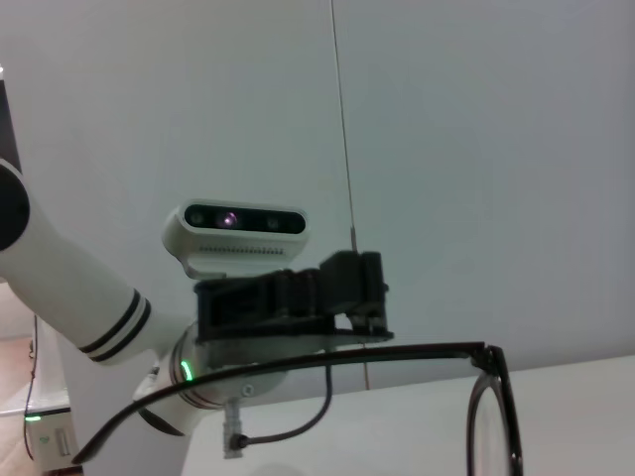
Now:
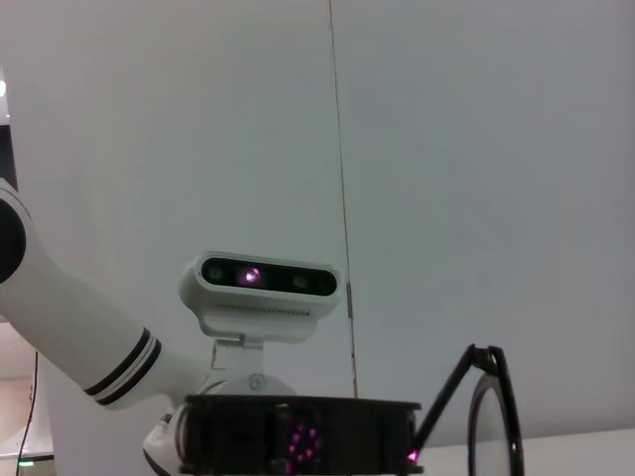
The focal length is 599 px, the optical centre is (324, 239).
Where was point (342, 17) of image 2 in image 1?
out of view
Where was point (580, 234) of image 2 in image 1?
[578, 171]
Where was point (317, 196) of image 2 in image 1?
[317, 143]
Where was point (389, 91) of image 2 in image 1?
[387, 32]
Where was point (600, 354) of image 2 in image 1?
[597, 287]
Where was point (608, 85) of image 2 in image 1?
[605, 19]
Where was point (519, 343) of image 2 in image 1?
[519, 279]
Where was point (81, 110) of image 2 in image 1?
[75, 62]
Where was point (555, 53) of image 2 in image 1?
out of view
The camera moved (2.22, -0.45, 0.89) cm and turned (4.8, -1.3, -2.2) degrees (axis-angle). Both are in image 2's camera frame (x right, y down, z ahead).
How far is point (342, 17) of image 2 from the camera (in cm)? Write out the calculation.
Same point in image 1: out of view, so can't triangulate
Depth by eye ≈ 77.7 cm
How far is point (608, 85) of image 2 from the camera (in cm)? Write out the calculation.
Same point in image 1: (605, 19)
Lens distortion: small
Without the rotation = (605, 19) rotated by (-4.8, 1.3, 2.2) degrees = (621, 83)
Shift in x = 621 − 608 = 13 px
Pixels from centre = 621 − 324 = 297 px
Depth = (focal length × move right − pixels from centre × move ahead) ÷ shift = (599 × 2.22 − 297 × 0.89) ÷ 13 = (1329.78 − 264.33) ÷ 13 = 1065.45 ÷ 13 = 82.0 cm
